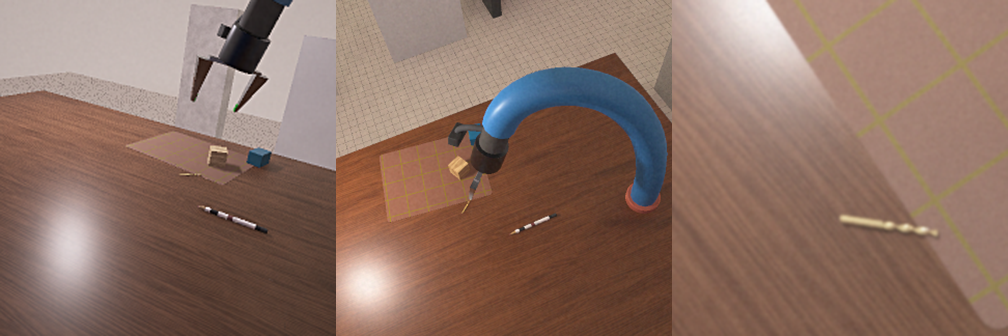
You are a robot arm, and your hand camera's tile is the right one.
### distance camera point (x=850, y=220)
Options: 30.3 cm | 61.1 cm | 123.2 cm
30.3 cm

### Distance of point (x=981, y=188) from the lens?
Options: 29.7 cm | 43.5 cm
29.7 cm

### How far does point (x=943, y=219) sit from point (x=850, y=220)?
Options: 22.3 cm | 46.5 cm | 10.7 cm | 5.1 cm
5.1 cm

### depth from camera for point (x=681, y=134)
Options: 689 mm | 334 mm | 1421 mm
334 mm

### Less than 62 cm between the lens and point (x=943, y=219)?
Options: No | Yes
Yes

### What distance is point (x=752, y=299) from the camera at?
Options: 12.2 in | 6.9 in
12.2 in

